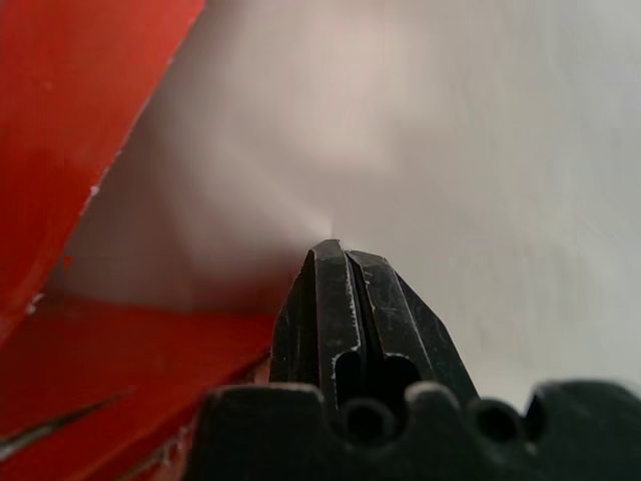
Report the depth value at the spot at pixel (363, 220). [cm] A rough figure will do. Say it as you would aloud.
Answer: eleven centimetres
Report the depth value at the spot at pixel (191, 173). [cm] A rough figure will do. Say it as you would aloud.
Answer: eleven centimetres
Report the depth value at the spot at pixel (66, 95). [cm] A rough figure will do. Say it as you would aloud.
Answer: nine centimetres
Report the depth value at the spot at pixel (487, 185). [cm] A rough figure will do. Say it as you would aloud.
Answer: eleven centimetres
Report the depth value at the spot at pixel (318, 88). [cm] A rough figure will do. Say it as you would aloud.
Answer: eleven centimetres
